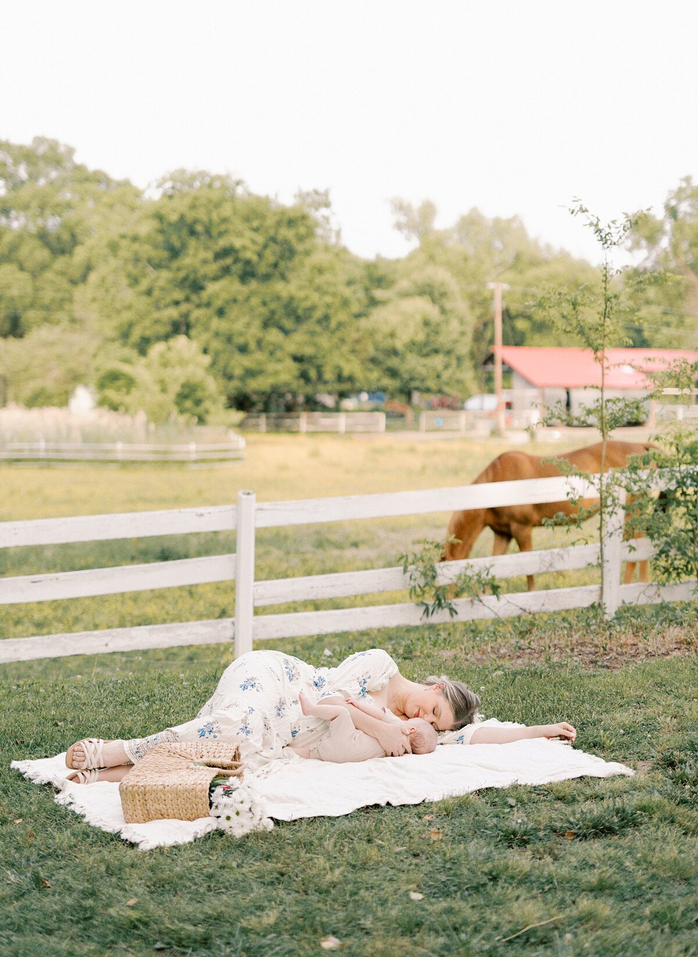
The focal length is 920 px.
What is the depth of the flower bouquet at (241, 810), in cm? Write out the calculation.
Edges: (209, 813), (265, 813)
True size ≈ 19.5 cm
Size in the image = 265 - 209 = 56 px
Distance = focal length * true size / size in the image = 920 * 19.5 / 56 = 320.4 cm
